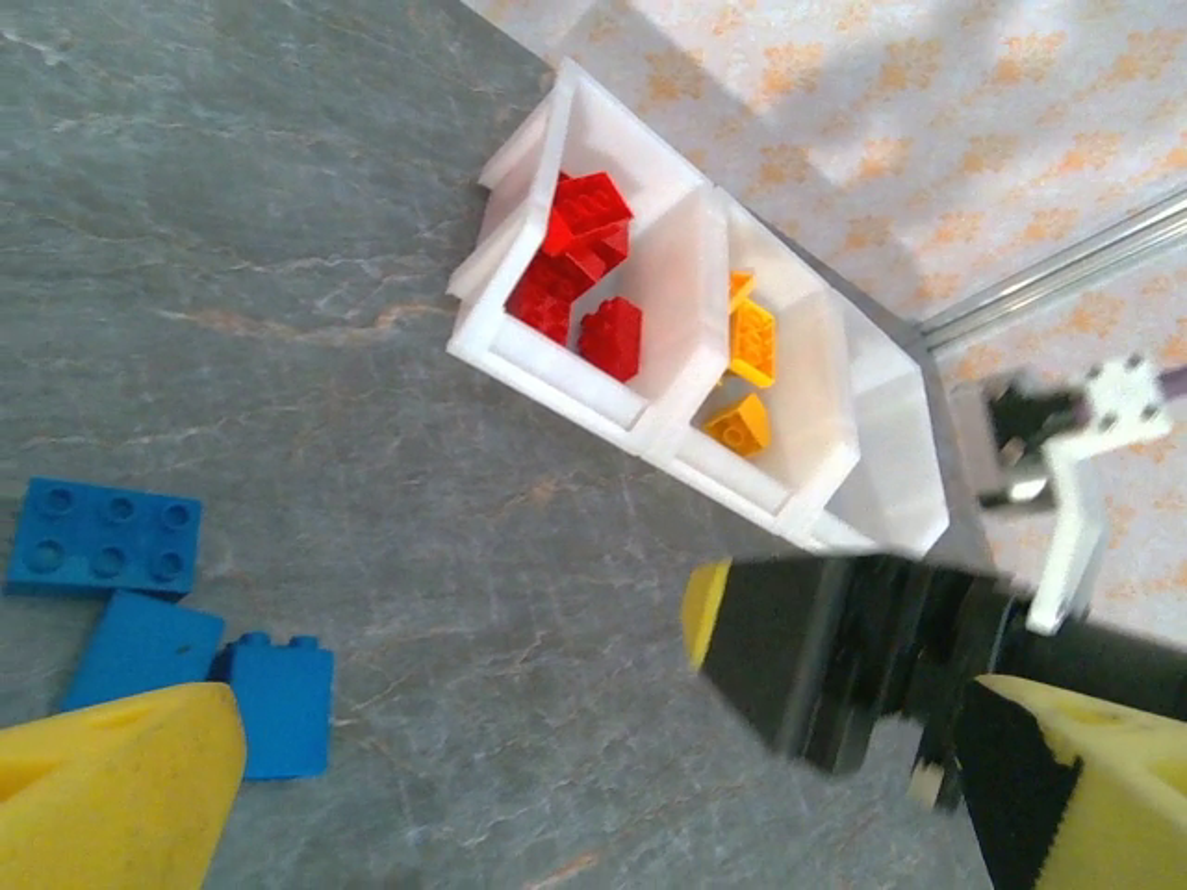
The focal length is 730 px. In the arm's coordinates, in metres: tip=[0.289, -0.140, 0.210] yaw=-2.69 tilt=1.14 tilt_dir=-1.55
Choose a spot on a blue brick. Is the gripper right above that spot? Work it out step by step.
Blue brick: pixel (282, 685)
Where the gripper would land: (167, 799)
Offset right in the picture ≈ 0.018 m
Offset up in the picture ≈ 0.032 m
Picture right, in the arm's axes = (cos(yaw), sin(yaw)) = (cos(-2.69), sin(-2.69)) = (-0.900, -0.436)
Picture up, in the arm's axes = (-sin(yaw), cos(yaw)) = (0.436, -0.900)
Move = offset right × picture right + offset up × picture up = 0.018 × (-0.900, -0.436) + 0.032 × (0.436, -0.900) = (-0.002, -0.037) m
Goal = tip + move = (0.289, -0.140) + (-0.002, -0.037) = (0.287, -0.177) m
Length of the move = √((-0.002)² + (-0.037)²) = 0.037 m
Lined up (within 0.02 m)? 0.037 ≥ 0.02, so no
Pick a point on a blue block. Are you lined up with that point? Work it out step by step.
Blue block: pixel (88, 538)
Where the gripper would land: (167, 799)
Offset right in the picture ≈ -0.044 m
Offset up in the picture ≈ 0.069 m
Picture right, in the arm's axes = (cos(yaw), sin(yaw)) = (cos(-2.69), sin(-2.69)) = (-0.900, -0.436)
Picture up, in the arm's axes = (-sin(yaw), cos(yaw)) = (0.436, -0.900)
Move = offset right × picture right + offset up × picture up = -0.044 × (-0.900, -0.436) + 0.069 × (0.436, -0.900) = (0.070, -0.043) m
Goal = tip + move = (0.289, -0.140) + (0.070, -0.043) = (0.359, -0.183) m
Length of the move = √(0.070² + (-0.043)²) = 0.082 m
Lined up (within 0.02 m)? 0.082 ≥ 0.02, so no
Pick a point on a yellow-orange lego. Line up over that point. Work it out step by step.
Yellow-orange lego: pixel (739, 427)
Where the gripper would land: (167, 799)
Offset right in the picture ≈ 0.269 m
Offset up in the picture ≈ 0.225 m
Picture right, in the arm's axes = (cos(yaw), sin(yaw)) = (cos(-2.69), sin(-2.69)) = (-0.900, -0.436)
Picture up, in the arm's axes = (-sin(yaw), cos(yaw)) = (0.436, -0.900)
Move = offset right × picture right + offset up × picture up = 0.269 × (-0.900, -0.436) + 0.225 × (0.436, -0.900) = (-0.144, -0.320) m
Goal = tip + move = (0.289, -0.140) + (-0.144, -0.320) = (0.145, -0.460) m
Length of the move = √((-0.144)² + (-0.320)²) = 0.351 m
Already lined up (within 0.02 m)? 0.351 ≥ 0.02, so no
